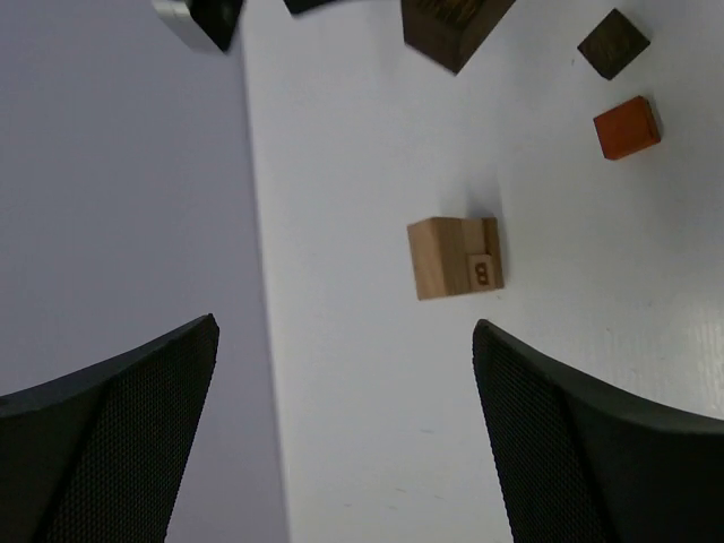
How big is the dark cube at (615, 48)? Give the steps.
Physical size: about 3.2 cm
Opposite edges: (595, 28), (629, 62)
Size in the image = sqrt((629 - 595)^2 + (62 - 28)^2) = 48 px
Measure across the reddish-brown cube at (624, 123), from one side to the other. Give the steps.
Physical size: about 3.2 cm
Opposite edges: (617, 105), (636, 150)
Size in the image = sqrt((636 - 617)^2 + (150 - 105)^2) = 49 px
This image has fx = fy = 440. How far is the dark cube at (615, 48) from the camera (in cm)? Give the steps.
Distance = focal length * physical size / size in the image = 440 * 3.2 / 48 = 29.3 cm
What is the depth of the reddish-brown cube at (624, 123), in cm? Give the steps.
Distance = focal length * physical size / size in the image = 440 * 3.2 / 49 = 28.7 cm
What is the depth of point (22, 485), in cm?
6.5
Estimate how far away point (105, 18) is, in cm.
58.4
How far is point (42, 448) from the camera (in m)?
0.069
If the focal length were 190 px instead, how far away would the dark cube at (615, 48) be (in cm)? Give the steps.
Distance = focal length * physical size / size in the image = 190 * 3.2 / 48 = 12.7 cm
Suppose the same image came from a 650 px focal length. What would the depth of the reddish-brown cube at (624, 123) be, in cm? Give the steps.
Distance = focal length * physical size / size in the image = 650 * 3.2 / 49 = 42.4 cm
